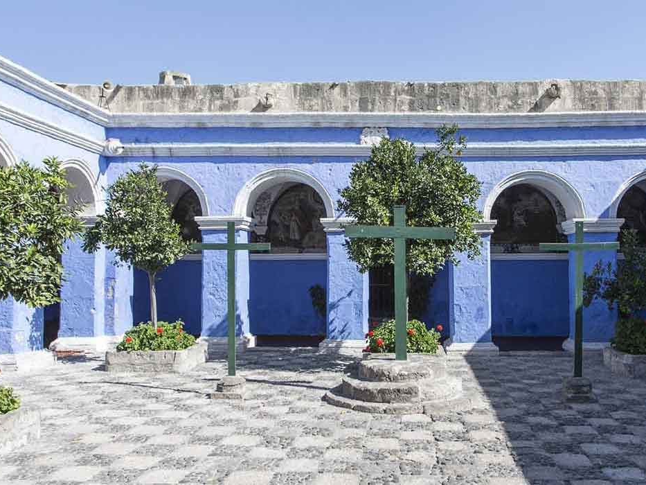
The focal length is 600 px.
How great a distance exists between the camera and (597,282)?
9618 mm

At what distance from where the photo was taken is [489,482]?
4836mm

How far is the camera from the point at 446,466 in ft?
17.2

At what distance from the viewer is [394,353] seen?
980 cm

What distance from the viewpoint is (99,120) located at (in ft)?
42.6

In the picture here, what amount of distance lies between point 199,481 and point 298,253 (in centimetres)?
1046

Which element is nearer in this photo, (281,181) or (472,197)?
(472,197)

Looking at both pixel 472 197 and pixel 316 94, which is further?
pixel 316 94

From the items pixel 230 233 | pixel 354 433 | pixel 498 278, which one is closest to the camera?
pixel 354 433

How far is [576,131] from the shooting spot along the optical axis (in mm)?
12019

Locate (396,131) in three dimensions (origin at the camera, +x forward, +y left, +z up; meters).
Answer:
(12.42, -1.57, 2.32)

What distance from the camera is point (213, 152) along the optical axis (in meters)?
12.9

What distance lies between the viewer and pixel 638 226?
1425 centimetres

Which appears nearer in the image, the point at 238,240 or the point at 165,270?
the point at 238,240

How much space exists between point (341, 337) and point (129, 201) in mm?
4847

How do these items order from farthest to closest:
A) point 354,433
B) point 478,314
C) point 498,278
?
point 498,278 > point 478,314 > point 354,433

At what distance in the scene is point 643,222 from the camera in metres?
14.2

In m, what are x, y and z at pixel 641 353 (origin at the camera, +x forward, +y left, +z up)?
(9.15, -5.17, -1.79)

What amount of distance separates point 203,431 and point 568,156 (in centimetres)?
915

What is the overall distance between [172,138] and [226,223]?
7.09ft

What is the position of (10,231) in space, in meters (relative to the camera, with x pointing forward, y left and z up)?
(6.22, 3.00, 0.11)

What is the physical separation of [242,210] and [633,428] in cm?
871

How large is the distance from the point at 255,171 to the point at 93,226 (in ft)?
10.7
